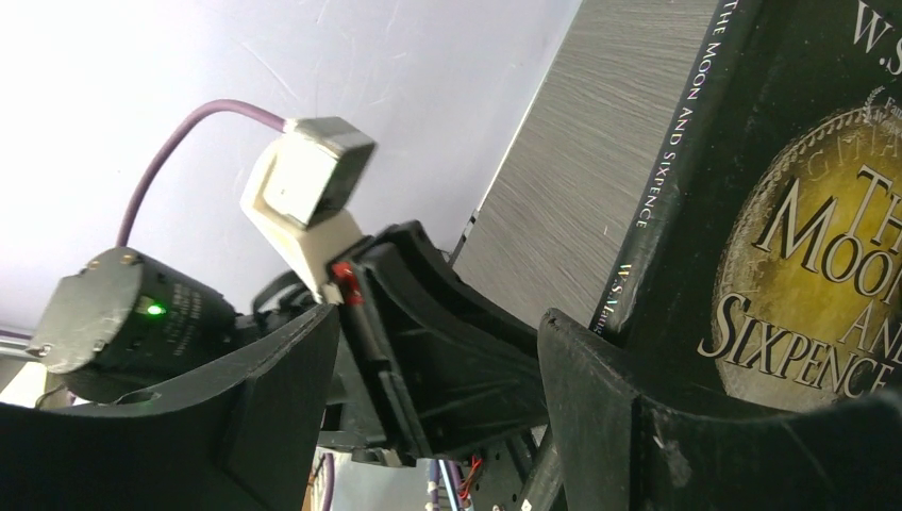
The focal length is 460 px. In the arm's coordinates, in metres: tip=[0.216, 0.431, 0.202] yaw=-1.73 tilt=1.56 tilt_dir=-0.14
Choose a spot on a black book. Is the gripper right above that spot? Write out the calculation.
Black book: at (753, 300)
Going straight down, the gripper lands at: (777, 416)
Error right in the picture: about 0.054 m, ignoring height (the point only appears left of the landing spot because of the viewpoint)
Error up in the picture: about 0.002 m
Picture right, in the arm's axes = (cos(yaw), sin(yaw)) = (cos(-1.73), sin(-1.73)) = (-0.159, -0.987)
Picture up, in the arm's axes = (-sin(yaw), cos(yaw)) = (0.987, -0.159)
Move = error right * picture right + error up * picture up = 0.054 * (-0.159, -0.987) + 0.002 * (0.987, -0.159) = (-0.007, -0.054) m
New position = tip + move = (0.216, 0.431) + (-0.007, -0.054) = (0.209, 0.377) m
Length of the move = sqrt((-0.007)^2 + (-0.054)^2) = 0.054 m
Lined up (within 0.02 m)? 0.054 >= 0.02, so no
